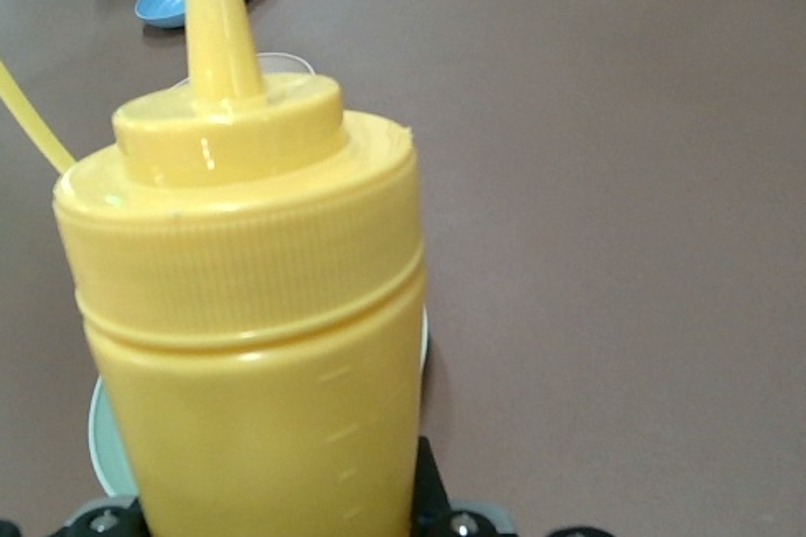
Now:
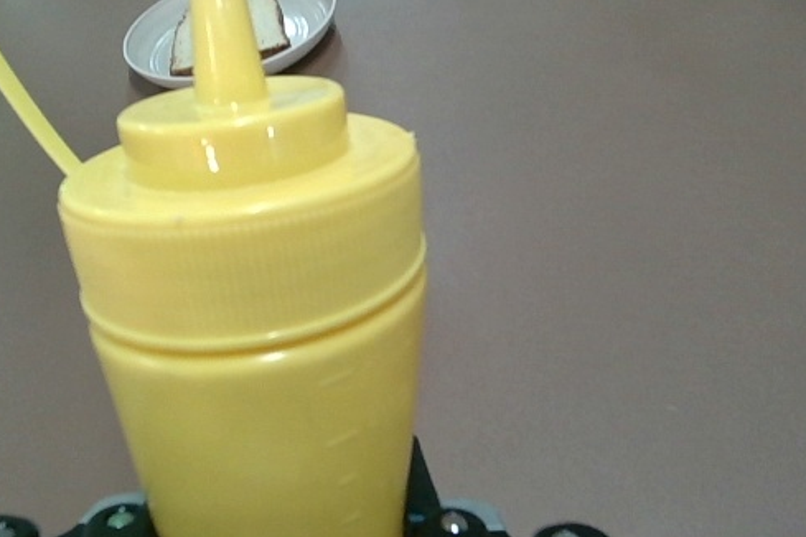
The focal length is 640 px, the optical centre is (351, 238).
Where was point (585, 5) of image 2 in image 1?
[577, 37]
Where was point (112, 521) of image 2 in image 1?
on the gripper
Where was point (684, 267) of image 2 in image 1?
[744, 329]
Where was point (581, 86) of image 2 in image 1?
[587, 129]
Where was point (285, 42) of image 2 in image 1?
hidden
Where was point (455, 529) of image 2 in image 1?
on the gripper
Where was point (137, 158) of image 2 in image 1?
moved
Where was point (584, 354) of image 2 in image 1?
[646, 457]
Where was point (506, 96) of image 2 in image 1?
[509, 153]
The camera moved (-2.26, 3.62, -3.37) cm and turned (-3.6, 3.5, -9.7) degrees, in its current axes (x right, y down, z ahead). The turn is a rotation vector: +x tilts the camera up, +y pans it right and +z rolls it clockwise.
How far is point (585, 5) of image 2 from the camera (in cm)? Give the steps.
Same point in image 1: (577, 37)
Lens distortion: small
Corrected for the turn = (577, 37) rotated by (3.6, -3.5, 9.7) degrees = (572, 35)
Shift in y = 35 - 5 = 30 px
Pixels from centre = 35 - 238 = -203 px
Depth = (focal length * move down - pixels from centre * move ahead) / shift = (640 * 3.62 - (-203) * (-3.37)) / 30 = (2316.8 - 684.11) / 30 = 1632.69 / 30 = 54.4 cm
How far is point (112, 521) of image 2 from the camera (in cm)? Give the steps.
Same point in image 1: it moves with the camera, so can't triangulate
Depth: about 11.7 cm
